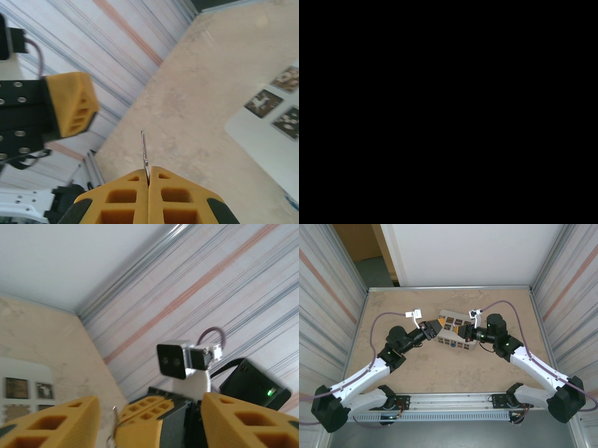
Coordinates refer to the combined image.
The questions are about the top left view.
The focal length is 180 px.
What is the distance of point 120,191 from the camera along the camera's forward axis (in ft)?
0.24

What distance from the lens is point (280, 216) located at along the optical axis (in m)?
0.25

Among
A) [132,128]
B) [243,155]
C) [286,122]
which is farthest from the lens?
[132,128]

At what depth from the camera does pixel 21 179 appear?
26.94 inches

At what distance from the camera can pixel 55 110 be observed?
6.39 inches

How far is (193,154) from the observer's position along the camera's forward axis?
1.336 feet

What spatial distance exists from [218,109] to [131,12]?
500 mm

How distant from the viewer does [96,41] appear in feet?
2.17

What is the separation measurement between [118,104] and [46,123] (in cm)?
59.3

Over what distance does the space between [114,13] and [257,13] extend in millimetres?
458

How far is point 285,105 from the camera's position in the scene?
9.60 inches

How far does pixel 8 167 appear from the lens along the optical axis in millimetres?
643

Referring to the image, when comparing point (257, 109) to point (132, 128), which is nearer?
point (257, 109)

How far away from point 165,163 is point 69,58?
0.48 m

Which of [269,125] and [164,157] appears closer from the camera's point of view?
[269,125]

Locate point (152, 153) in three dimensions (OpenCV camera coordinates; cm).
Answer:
(1.1, 11.5, 50.0)

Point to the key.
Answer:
[144, 151]

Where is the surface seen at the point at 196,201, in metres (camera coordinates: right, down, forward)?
(0.016, 0.031, 0.062)
